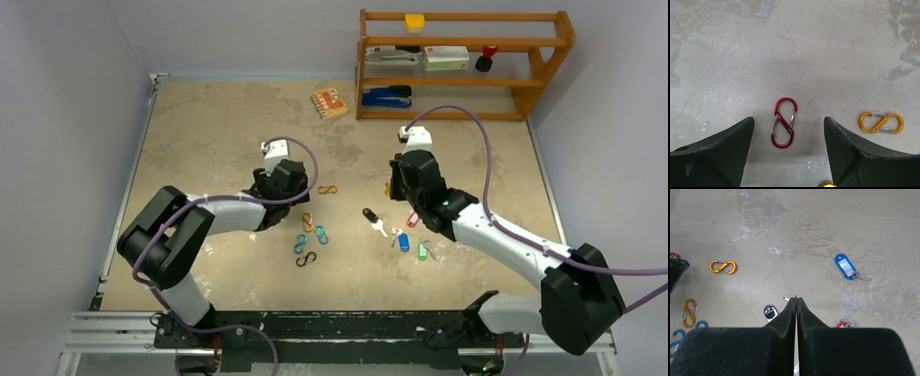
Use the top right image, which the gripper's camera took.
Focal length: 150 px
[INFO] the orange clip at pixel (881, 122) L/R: right
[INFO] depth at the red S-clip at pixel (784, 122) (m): 0.15
